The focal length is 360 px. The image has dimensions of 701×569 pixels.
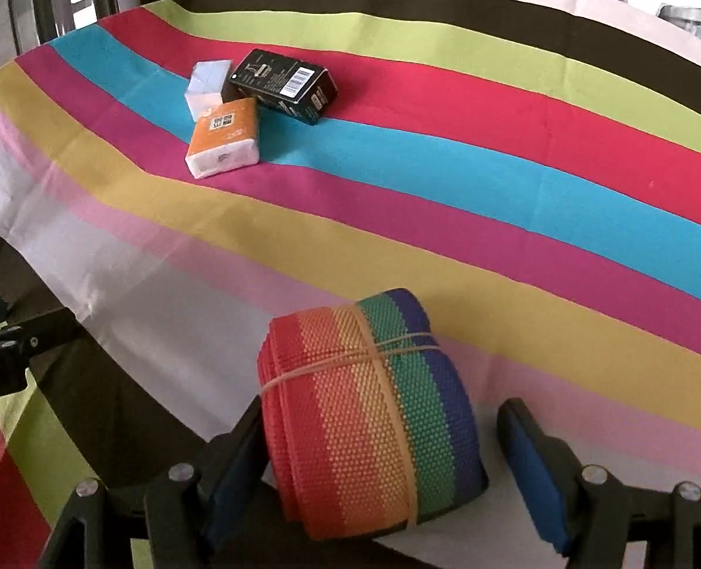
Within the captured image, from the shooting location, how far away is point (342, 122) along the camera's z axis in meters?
0.278

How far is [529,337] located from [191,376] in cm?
15.6

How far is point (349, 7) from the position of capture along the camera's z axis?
0.269m

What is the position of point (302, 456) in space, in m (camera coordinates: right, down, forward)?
(-0.013, 0.044, 0.084)

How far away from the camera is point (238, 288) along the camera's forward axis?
0.184 m

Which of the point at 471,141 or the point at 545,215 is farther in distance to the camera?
the point at 471,141

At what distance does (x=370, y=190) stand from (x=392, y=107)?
3.82 inches

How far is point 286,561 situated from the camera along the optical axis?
9.6 centimetres

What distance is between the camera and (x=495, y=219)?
0.671 ft

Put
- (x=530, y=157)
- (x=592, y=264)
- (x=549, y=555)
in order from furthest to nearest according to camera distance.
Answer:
(x=530, y=157) > (x=592, y=264) > (x=549, y=555)

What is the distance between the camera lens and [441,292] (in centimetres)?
17.1

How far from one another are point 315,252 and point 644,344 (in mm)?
184

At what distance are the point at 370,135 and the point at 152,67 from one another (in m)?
0.272

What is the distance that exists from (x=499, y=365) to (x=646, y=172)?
0.697 feet

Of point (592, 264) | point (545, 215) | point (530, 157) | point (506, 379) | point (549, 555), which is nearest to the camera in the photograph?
point (549, 555)

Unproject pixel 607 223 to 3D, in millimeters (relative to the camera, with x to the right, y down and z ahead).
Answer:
(170, -45, 194)

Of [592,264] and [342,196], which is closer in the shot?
[592,264]

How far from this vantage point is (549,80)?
0.225 meters

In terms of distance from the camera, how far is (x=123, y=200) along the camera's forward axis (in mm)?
265

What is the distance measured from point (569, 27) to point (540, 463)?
1.057 feet

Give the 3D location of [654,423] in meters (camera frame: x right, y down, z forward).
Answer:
(0.134, 0.061, 0.108)

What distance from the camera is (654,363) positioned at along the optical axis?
128 millimetres

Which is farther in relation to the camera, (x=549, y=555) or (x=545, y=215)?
(x=545, y=215)
